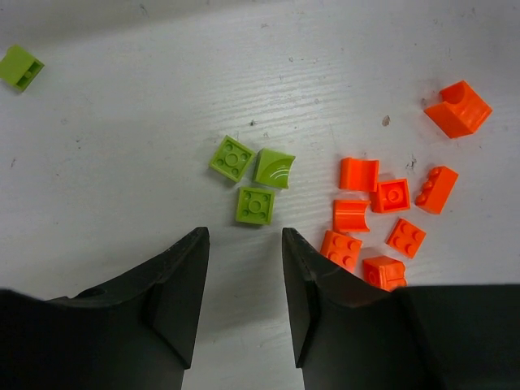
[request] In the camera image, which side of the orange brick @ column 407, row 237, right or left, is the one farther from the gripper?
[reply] Right
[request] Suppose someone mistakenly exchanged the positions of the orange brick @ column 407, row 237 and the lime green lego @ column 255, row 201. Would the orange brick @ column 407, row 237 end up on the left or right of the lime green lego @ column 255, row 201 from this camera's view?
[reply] Left
